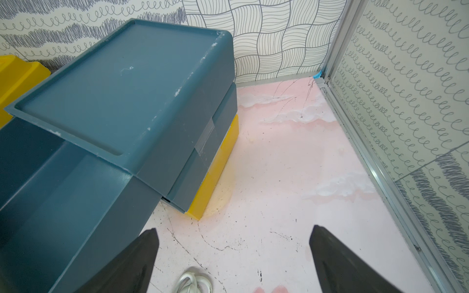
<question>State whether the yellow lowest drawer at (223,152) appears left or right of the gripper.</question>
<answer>My answer: left.</answer>
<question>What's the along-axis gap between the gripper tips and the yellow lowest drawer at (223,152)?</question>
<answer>That'd be 21.9 cm.</answer>
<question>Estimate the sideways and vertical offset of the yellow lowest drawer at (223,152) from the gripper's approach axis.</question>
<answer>Move the gripper 2.1 cm to the left and 7.1 cm down.</answer>
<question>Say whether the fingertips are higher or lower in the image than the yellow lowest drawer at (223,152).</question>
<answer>The fingertips are lower in the image.</answer>
